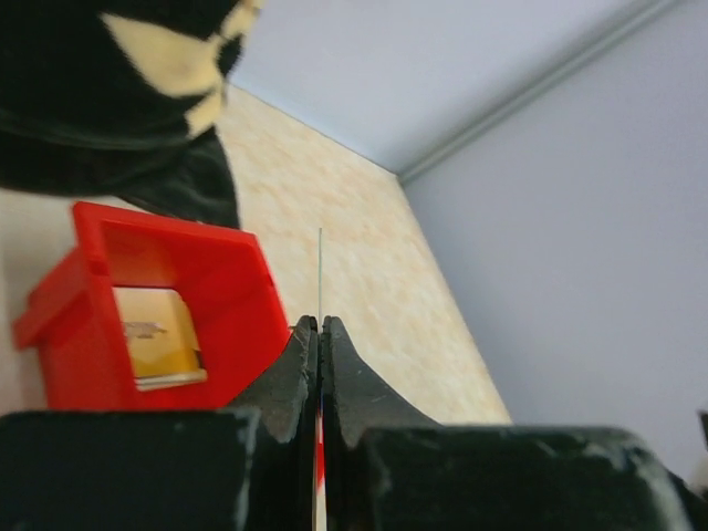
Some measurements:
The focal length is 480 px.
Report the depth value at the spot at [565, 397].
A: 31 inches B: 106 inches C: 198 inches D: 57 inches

A

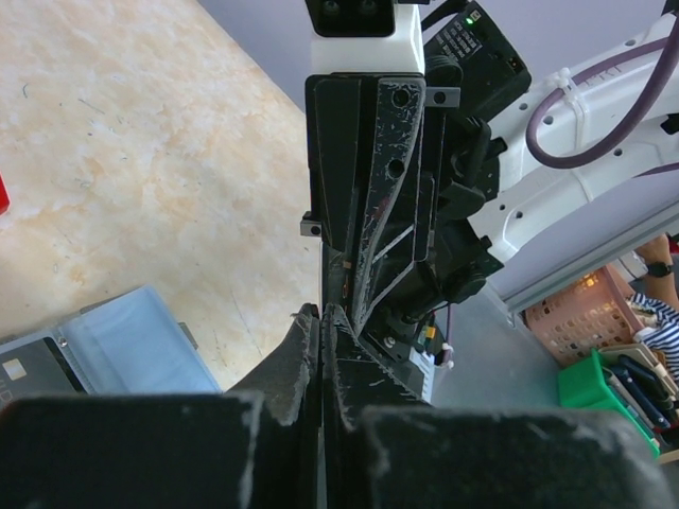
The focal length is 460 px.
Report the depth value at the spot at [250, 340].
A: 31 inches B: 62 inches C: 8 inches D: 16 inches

D

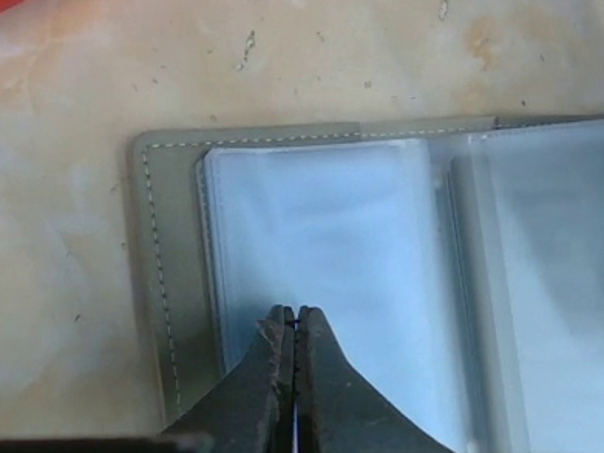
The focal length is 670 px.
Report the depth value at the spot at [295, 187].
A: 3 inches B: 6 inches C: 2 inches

B

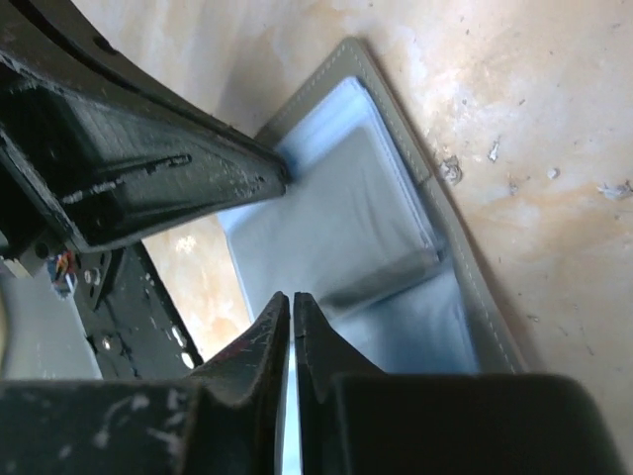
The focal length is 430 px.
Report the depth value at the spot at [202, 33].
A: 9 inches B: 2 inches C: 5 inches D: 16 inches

A

